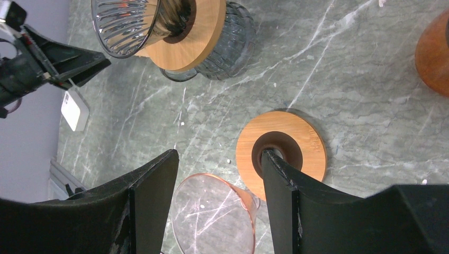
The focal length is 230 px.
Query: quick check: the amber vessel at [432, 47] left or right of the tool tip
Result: right
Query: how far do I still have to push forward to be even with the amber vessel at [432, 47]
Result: 3.9 inches
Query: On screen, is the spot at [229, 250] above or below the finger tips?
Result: below
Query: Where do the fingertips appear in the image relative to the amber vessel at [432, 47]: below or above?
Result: below
